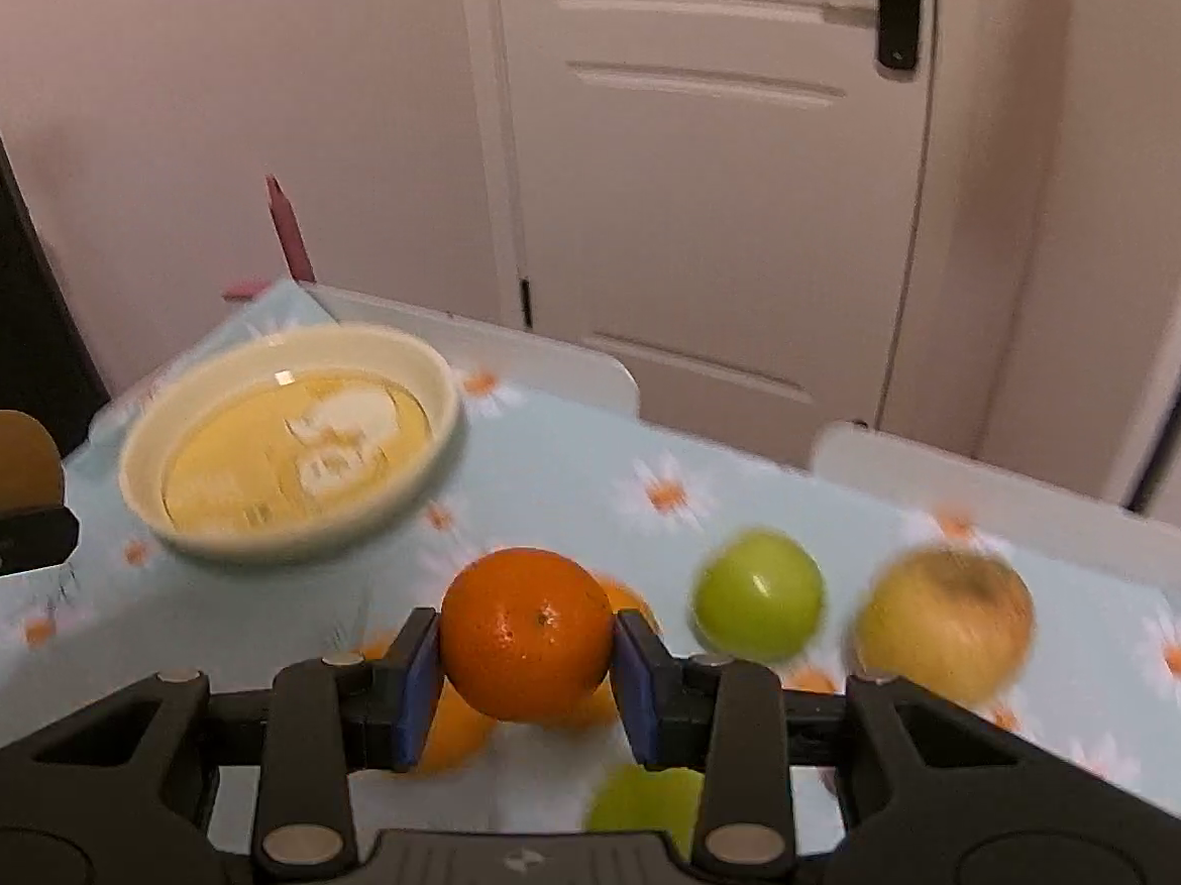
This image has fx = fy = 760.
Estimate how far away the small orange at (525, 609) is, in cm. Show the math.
Real size: about 3.2 cm
Edges: (525, 548), (525, 721)
Size in pixels = 721 - 548 = 173 px
Distance = focal length * real size / size in pixels = 760 * 3.2 / 173 = 14.1 cm
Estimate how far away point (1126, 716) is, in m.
0.24
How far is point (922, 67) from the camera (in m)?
0.89
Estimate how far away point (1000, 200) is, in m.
0.94
